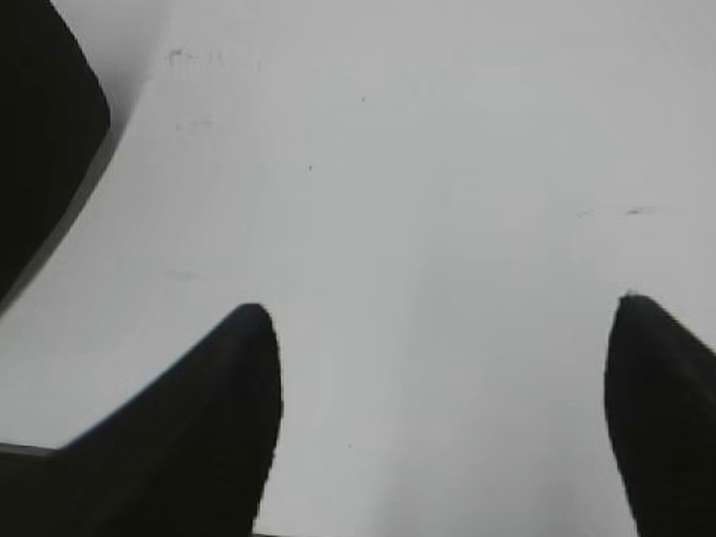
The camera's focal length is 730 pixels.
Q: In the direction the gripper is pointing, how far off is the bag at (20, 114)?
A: Approx. 22.4 centimetres.
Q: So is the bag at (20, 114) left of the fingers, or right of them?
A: Looks like left.
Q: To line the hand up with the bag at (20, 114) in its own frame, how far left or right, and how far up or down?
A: It's 18.7 centimetres left and 2.6 centimetres down in the gripper's frame.
